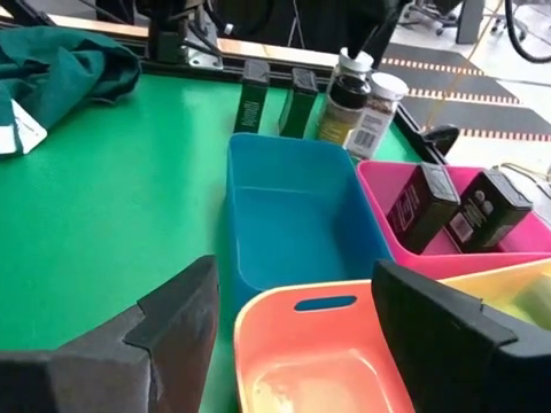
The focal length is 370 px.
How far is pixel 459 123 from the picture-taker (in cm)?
291.2

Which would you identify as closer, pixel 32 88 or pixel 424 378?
pixel 424 378

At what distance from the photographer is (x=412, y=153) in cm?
56.7

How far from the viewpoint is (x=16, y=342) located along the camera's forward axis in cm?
25.4

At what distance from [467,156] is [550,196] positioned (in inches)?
21.52

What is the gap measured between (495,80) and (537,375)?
451.9cm

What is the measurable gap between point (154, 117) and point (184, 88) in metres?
0.09

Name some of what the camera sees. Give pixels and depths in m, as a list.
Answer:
- blue tray (288,218): 0.404 m
- pink tray (535,243): 0.386 m
- orange tray (324,361): 0.295 m

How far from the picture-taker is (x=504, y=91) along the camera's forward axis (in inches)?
143.11

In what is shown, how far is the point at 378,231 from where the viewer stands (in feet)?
1.06

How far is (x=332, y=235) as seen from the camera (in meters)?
0.40

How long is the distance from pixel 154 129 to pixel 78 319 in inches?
10.25

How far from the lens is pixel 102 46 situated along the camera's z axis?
1.477ft

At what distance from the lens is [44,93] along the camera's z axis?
1.314 feet

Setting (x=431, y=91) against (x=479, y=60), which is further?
(x=479, y=60)

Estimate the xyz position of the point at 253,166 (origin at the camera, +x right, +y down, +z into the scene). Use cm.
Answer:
(-2.5, -4.3, 40.5)

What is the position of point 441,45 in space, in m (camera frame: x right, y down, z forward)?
(1.860, -1.812, 4.235)

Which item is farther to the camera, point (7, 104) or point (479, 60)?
point (479, 60)
